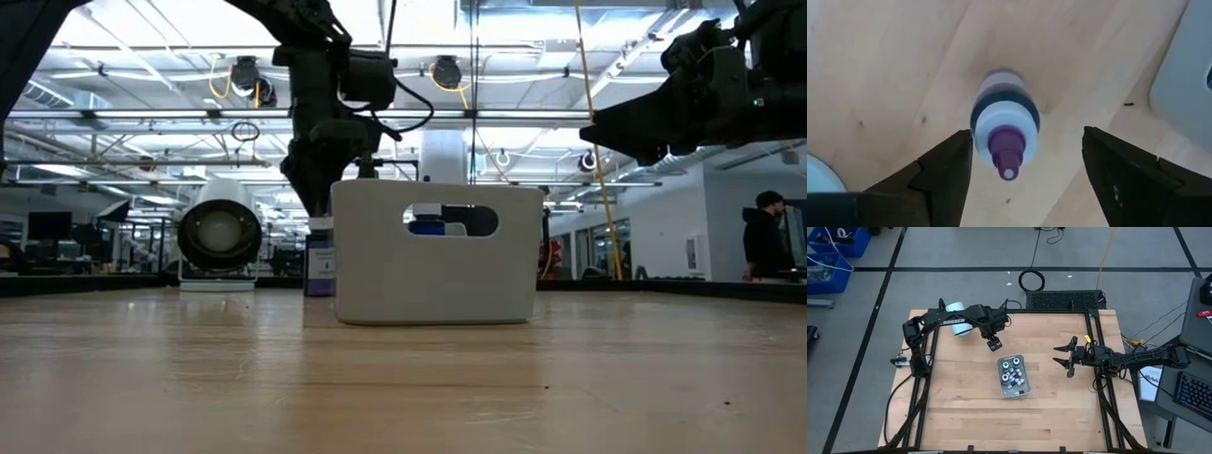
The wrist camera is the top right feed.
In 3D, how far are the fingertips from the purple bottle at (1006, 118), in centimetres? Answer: 1.8 centimetres
